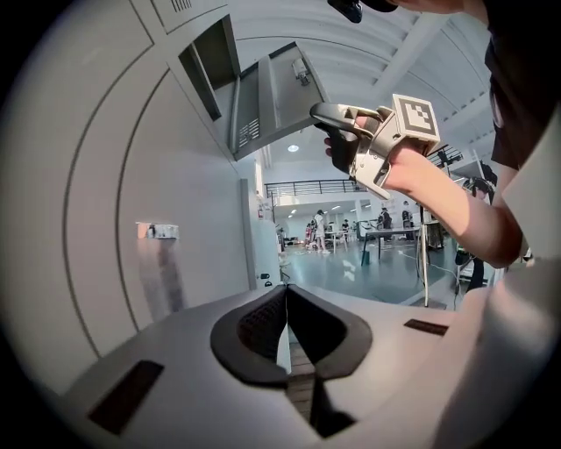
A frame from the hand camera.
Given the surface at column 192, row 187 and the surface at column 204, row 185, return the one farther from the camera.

The surface at column 204, row 185, by depth.

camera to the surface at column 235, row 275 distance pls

23.8 centimetres from the camera.

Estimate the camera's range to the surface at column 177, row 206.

Depth: 10.4 centimetres.

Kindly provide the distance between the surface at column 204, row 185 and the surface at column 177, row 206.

I'd say 6.3 centimetres.

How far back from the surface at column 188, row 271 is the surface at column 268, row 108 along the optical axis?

Roughly 19.2 centimetres.

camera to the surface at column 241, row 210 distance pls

Estimated at 33.6 centimetres.

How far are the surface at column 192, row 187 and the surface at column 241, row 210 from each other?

Just about 20.7 centimetres.

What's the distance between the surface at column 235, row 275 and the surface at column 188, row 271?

Just about 14.1 centimetres.

